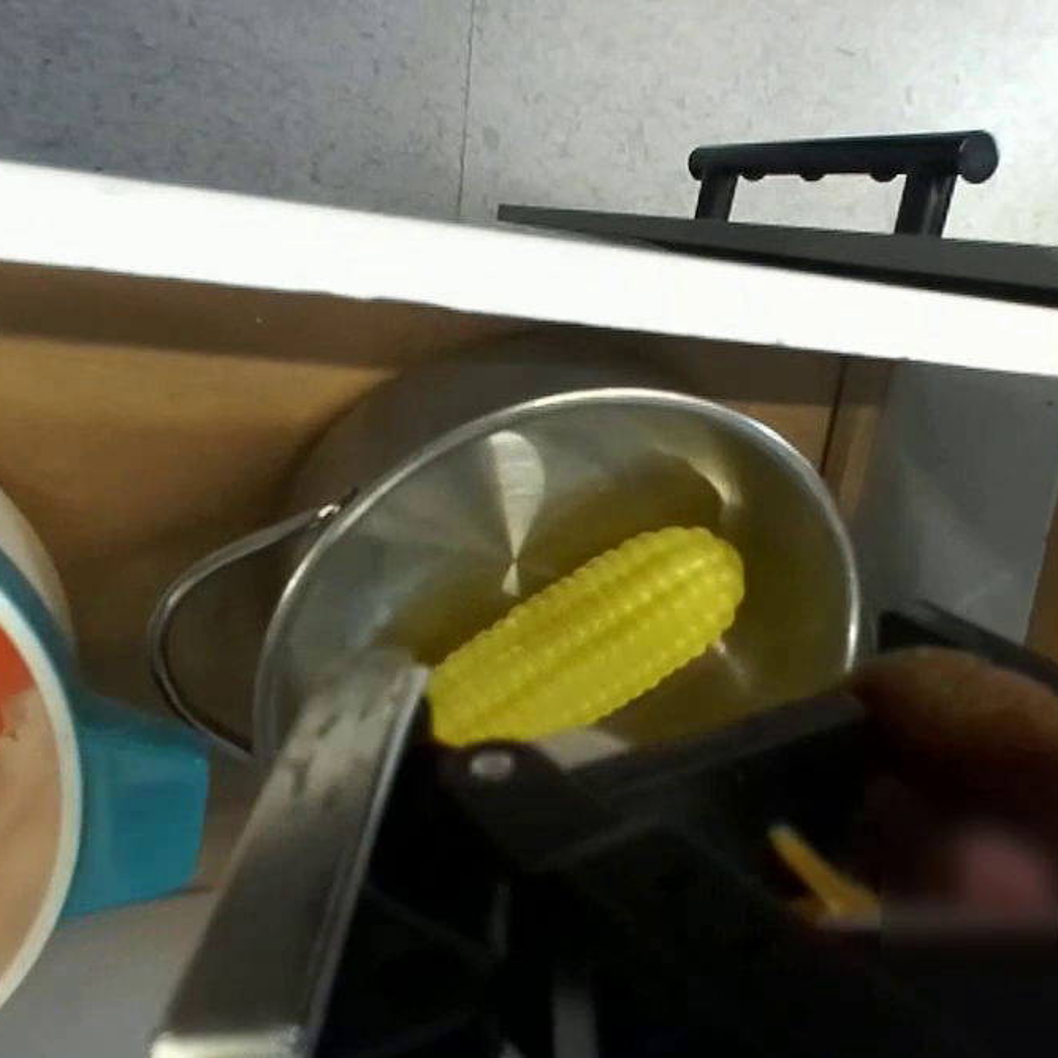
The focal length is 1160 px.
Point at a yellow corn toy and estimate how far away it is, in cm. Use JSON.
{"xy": [607, 627], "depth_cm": 25.6}
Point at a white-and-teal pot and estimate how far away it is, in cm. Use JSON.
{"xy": [38, 596], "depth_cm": 18.6}
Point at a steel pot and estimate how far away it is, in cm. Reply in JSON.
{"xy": [767, 436], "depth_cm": 21.4}
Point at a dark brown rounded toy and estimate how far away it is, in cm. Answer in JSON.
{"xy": [989, 723], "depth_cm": 12.5}
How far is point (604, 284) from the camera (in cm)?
17.6
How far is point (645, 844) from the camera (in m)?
0.09
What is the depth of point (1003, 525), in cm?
23.1
